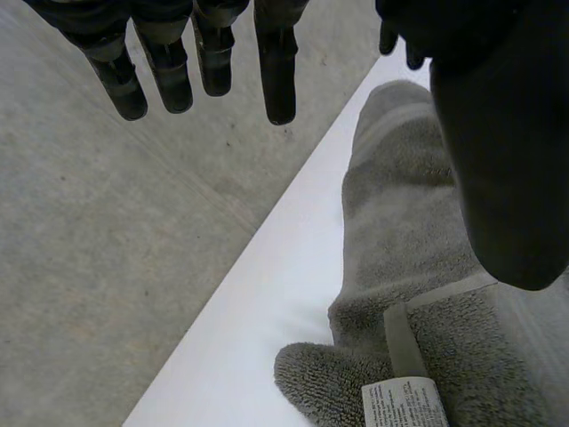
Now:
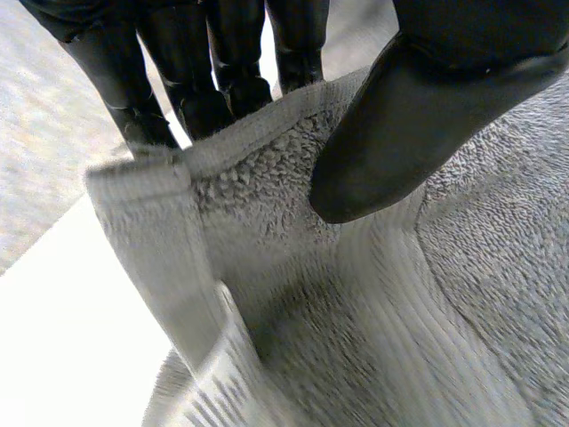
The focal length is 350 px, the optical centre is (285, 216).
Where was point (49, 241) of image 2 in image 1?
[188, 356]
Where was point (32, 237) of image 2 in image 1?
[173, 351]
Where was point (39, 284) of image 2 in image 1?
[186, 401]
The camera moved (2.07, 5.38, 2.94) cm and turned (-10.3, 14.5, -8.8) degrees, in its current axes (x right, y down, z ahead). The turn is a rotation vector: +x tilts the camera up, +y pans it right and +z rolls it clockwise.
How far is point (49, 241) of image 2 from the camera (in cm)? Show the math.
Match in image 1: (188, 356)
Lens distortion: small
Corrected for the turn = (188, 356) rotated by (10.3, -14.5, 8.8) degrees = (74, 275)
Shift in y = 275 − 241 = 34 px
Pixels from centre = 275 − 216 = 59 px
Depth = (focal length × move down − pixels from centre × move ahead) / shift = (350 × 5.38 − 59 × 2.94) / 34 = (1883 − 173.46) / 34 = 1709.54 / 34 = 50.3 cm
